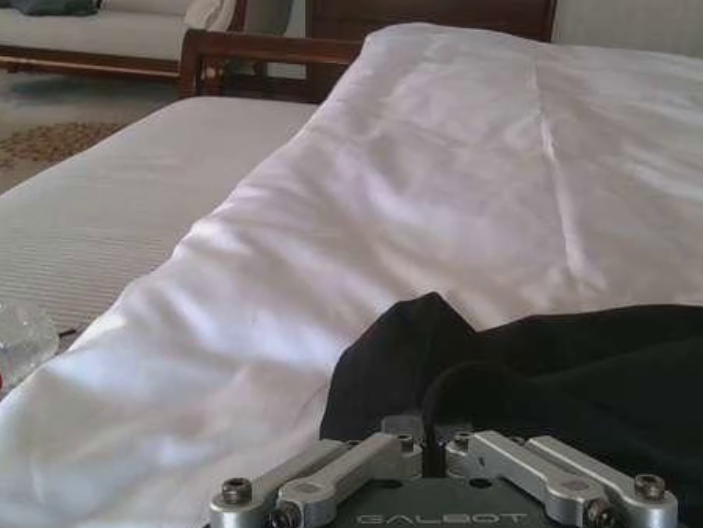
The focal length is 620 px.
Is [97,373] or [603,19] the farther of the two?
[603,19]

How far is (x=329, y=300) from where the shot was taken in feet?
1.213

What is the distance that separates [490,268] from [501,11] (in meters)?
2.691

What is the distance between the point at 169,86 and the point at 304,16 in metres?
0.900

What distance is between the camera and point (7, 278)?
746mm

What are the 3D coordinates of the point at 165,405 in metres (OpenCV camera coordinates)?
(-0.088, 0.067, 0.295)

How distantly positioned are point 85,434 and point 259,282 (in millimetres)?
140

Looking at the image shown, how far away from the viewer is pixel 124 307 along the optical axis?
372 mm

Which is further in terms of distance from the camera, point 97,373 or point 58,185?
point 58,185

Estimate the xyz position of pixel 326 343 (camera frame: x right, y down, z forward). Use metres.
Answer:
(-0.013, 0.043, 0.332)

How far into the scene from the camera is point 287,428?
0.278m

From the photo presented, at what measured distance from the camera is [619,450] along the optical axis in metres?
0.231

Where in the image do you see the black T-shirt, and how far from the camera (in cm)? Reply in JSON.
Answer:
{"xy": [638, 378], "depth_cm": 24.9}

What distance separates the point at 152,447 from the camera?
0.879 feet

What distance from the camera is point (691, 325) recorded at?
0.322m

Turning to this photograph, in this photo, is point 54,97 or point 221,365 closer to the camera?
point 221,365

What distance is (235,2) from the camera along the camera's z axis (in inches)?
107.28

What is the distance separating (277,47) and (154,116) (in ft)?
1.213
